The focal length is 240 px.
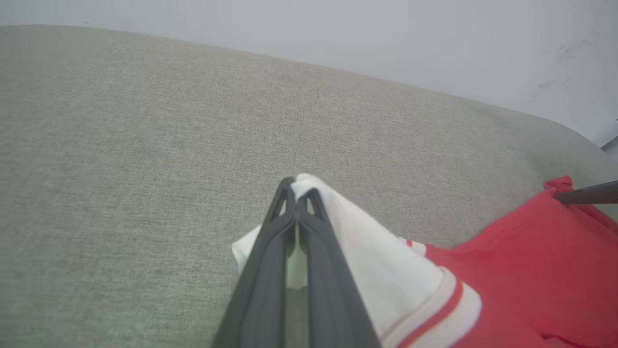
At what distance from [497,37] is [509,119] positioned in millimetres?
281

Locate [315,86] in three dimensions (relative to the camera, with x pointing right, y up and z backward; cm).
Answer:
(1.0, 10.0, -29.5)

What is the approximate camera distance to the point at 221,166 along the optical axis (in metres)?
0.176

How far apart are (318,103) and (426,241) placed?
0.573 feet

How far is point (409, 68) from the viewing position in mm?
561

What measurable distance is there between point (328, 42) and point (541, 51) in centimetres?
53.8

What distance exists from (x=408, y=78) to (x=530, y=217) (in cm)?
45.3

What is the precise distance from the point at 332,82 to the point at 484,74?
20.20 inches

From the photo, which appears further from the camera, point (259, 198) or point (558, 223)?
point (558, 223)

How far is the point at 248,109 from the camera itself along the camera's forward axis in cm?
23.1

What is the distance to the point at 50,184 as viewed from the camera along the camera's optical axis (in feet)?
0.456

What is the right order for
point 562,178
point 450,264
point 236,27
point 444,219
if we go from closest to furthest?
1. point 450,264
2. point 444,219
3. point 562,178
4. point 236,27

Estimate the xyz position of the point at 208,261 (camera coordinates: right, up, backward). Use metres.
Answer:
(-0.055, -0.054, -0.132)

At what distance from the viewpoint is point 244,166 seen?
181 mm

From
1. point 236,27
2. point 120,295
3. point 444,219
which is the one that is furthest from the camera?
point 236,27

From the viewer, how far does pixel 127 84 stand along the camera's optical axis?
0.720 ft

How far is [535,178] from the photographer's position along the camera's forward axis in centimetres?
26.3

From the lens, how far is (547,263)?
18.2 cm

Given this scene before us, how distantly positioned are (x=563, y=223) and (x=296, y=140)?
0.893 feet

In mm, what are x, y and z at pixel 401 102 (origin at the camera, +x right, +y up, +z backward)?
(128, 87, -320)

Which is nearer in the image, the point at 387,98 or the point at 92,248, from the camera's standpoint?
the point at 92,248

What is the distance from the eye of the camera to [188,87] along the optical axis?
238 millimetres

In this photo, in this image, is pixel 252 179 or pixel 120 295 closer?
pixel 120 295
